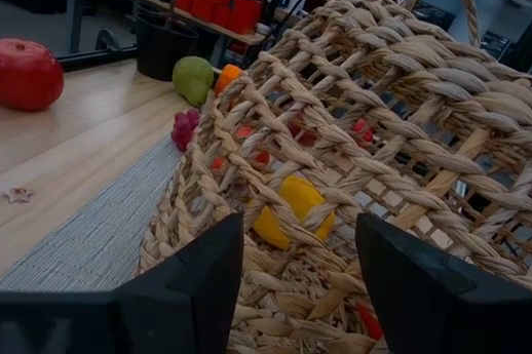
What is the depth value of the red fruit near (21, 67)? 372 mm.
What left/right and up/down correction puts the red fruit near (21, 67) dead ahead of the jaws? Left: 298 mm, then up: 38 mm.
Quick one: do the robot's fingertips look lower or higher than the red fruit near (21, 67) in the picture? Lower.
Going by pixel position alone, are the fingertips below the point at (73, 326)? No.
